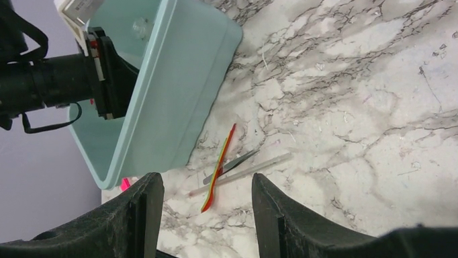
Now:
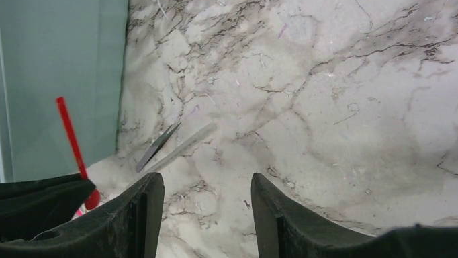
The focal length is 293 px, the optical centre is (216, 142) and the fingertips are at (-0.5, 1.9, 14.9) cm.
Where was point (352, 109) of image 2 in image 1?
[415, 166]
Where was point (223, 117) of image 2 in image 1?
[300, 153]
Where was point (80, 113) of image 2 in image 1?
[177, 127]
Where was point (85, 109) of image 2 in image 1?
[181, 124]
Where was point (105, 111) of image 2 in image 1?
[192, 129]
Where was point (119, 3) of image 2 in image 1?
[229, 49]
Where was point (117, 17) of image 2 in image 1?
[225, 60]
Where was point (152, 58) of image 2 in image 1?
[245, 95]
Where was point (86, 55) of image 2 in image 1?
[197, 84]
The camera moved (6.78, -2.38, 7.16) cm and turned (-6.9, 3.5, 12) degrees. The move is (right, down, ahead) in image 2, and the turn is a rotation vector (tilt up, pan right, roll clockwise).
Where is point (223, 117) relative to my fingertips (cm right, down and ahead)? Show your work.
Match in image 1: (300, 153)
Lens distortion: small
With the camera's turn undone = (300, 153) rotated by (6.9, -3.5, -12) degrees = (278, 102)
Disparity in x = 278 − 223 = 55 px
Pixels from centre = 278 − 216 = 62 px
Depth = (focal length × move right − pixels from centre × move ahead) ÷ disparity = (293 × 6.78 − 62 × 7.16) ÷ 55 = (1986.54 − 443.92) ÷ 55 = 1542.62 ÷ 55 = 28.0 cm
Right of the camera = (x − centre x) × depth ÷ focal length = (223 − 216) × 28.0 ÷ 293 = 0.7 cm
Down from the camera = (y − centre y) × depth ÷ focal length = (117 − 142) × 28.0 ÷ 293 = -2.4 cm
Offset = (right, down, depth) − fingertips = (0.7, -2.4, 28.0) − (-0.5, 1.9, 14.9) = (1.2, -4.3, 13.1) cm
Between the fingers? no
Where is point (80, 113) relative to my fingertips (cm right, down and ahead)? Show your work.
Match in image 1: (177, 127)
Lens distortion: small
With the camera's turn undone = (177, 127) rotated by (6.9, -3.5, -12) degrees = (152, 102)
Disparity in x = 152 − 80 = 72 px
Pixels from centre = 152 − 216 = -64 px
Depth = (focal length × move right − pixels from centre × move ahead) ÷ disparity = (293 × 6.78 − (-64) × 7.16) ÷ 72 = (1986.54 − (-458.24)) ÷ 72 = 2444.78 ÷ 72 = 34.0 cm
Right of the camera ≈ -15.9 cm
Down from the camera ≈ -3.5 cm
Offset = (right, down, depth) − fingertips = (-15.9, -3.5, 34.0) − (-0.5, 1.9, 14.9) = (-15.4, -5.4, 19.1) cm
Between the fingers? no
